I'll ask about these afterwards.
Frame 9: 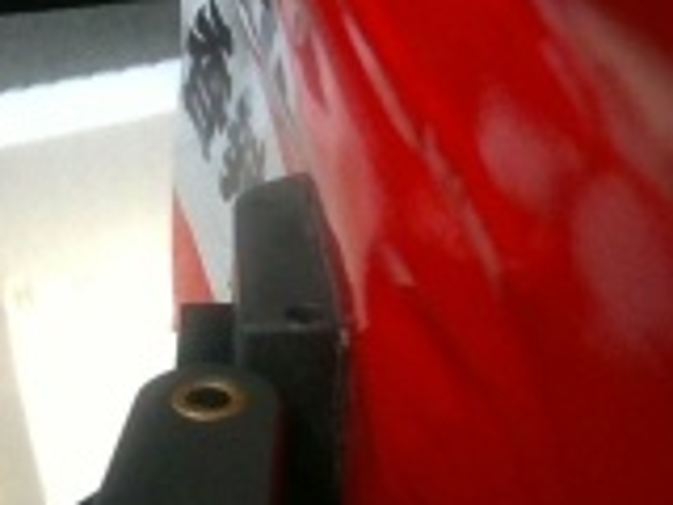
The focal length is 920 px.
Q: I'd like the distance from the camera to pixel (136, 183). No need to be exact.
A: The distance between the camera and pixel (136, 183) comes out to 372 mm.
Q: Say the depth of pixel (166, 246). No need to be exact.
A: Seen from the camera, pixel (166, 246) lies at a depth of 406 mm.
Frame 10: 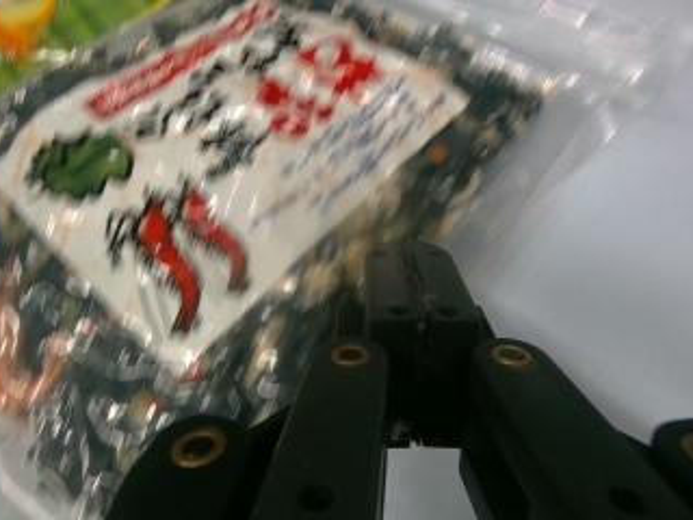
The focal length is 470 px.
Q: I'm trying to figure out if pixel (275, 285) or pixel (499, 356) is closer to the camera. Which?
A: Looking at pixel (275, 285) and pixel (499, 356), what sits nearer the lens is pixel (499, 356).
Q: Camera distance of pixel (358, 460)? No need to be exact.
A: The depth of pixel (358, 460) is 52 mm.
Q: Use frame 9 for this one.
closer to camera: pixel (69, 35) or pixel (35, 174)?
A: Measured from the camera, the closer of pixel (69, 35) and pixel (35, 174) is pixel (35, 174).
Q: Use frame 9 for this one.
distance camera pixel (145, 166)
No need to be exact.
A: The depth of pixel (145, 166) is 368 mm.
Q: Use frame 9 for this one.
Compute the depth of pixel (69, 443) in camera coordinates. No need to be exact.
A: The distance from the camera to pixel (69, 443) is 352 mm.
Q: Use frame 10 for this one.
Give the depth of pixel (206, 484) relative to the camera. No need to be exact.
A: The depth of pixel (206, 484) is 52 mm.
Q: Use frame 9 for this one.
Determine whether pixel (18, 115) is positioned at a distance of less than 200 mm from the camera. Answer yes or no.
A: no
